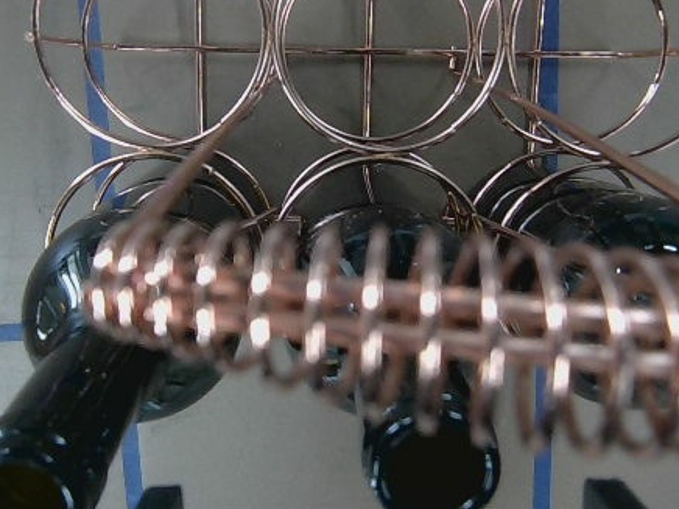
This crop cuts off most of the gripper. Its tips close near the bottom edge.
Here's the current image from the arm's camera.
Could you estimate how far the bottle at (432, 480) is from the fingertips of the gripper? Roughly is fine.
about 17mm
